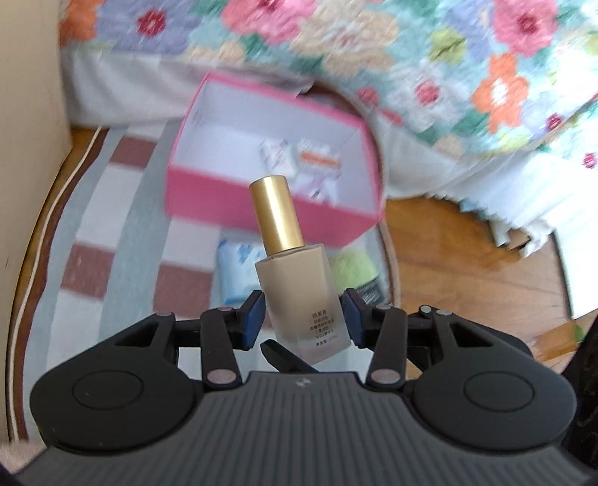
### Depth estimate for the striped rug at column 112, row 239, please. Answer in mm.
301

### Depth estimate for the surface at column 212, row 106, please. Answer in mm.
418

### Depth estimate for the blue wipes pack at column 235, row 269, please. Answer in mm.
342

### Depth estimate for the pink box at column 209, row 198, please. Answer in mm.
320

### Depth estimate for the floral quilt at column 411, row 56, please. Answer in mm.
339

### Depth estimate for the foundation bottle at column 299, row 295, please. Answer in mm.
139

